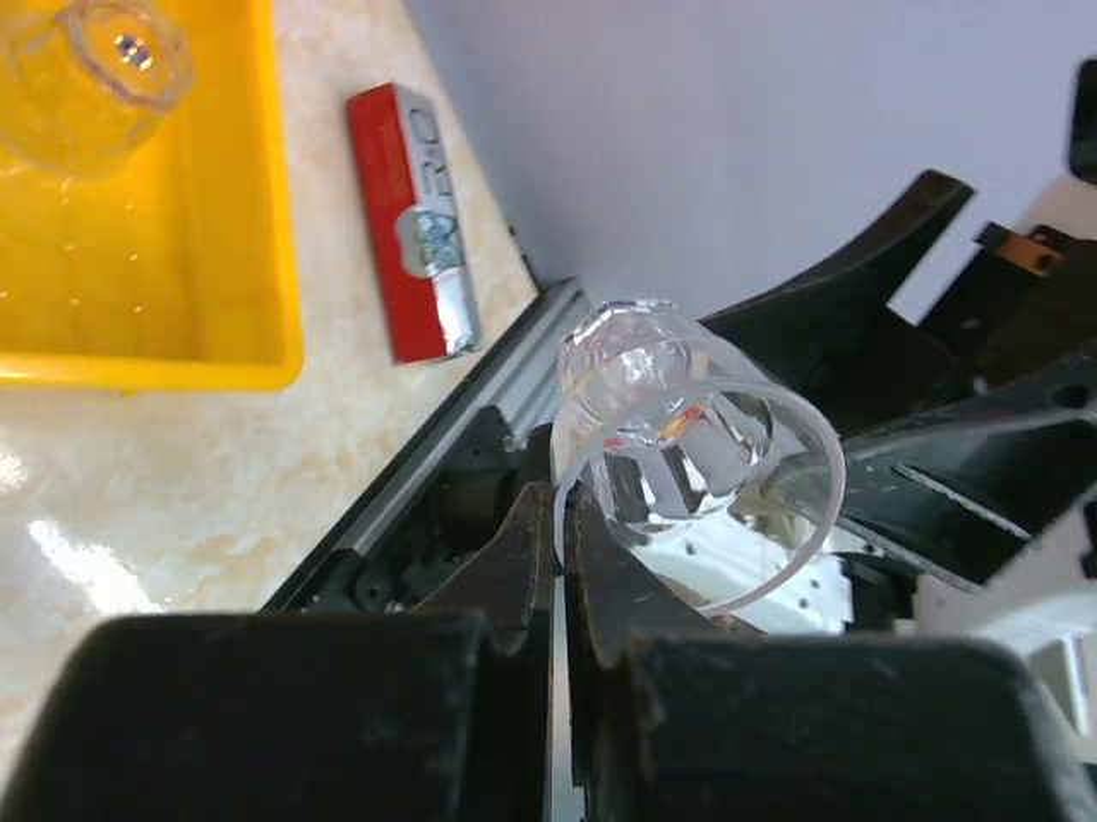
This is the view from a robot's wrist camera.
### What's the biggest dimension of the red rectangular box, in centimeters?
Best guess, 18.4 centimeters.

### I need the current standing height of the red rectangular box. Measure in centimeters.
Its top is 4.7 centimeters up.

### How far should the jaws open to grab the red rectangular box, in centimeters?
6.0 centimeters

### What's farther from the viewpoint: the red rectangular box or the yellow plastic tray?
The red rectangular box is the farther one.

